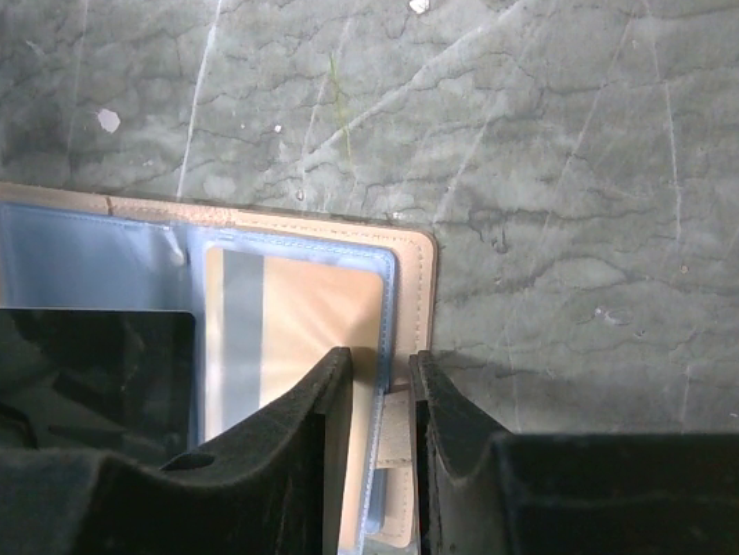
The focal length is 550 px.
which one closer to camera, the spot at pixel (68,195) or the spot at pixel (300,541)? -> The spot at pixel (300,541)
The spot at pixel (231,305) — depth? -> 0.163 m
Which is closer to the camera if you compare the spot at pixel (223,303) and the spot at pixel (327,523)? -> The spot at pixel (327,523)
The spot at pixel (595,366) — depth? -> 0.138 m
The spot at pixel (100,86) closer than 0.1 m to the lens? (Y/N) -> N
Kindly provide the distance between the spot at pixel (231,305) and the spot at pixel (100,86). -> 0.074 m
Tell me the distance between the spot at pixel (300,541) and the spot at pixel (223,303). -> 0.102 m
